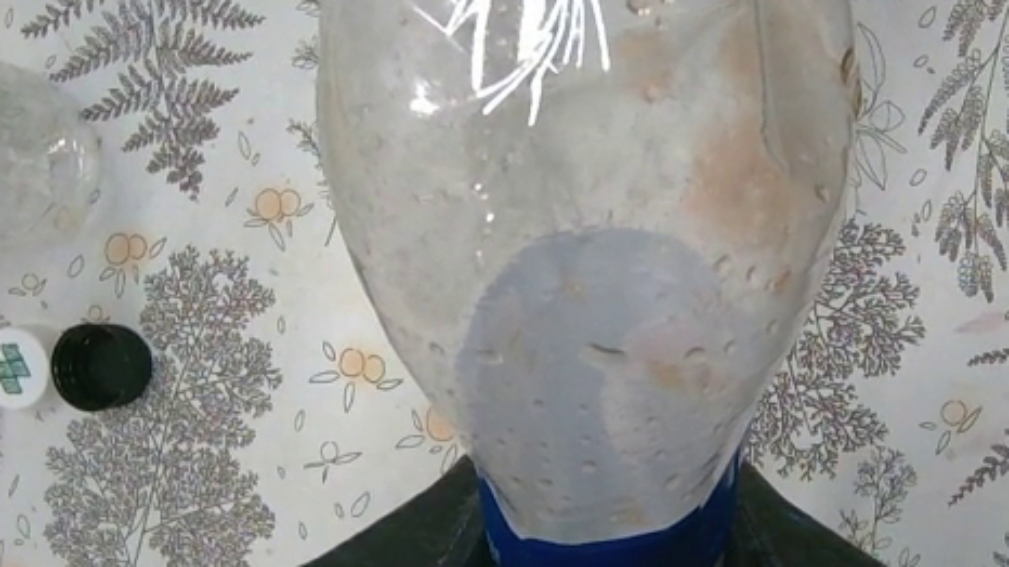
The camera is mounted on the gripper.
Give an estimate of the distance between the white cap seen at (x=16, y=355) and the black cap seen at (x=102, y=364). 0.028 m
For my lab report, what is the width of the black cap seen at (x=102, y=364)? 0.032 m
Distance of the black cap seen at (x=102, y=364) from the lens? 0.295 m
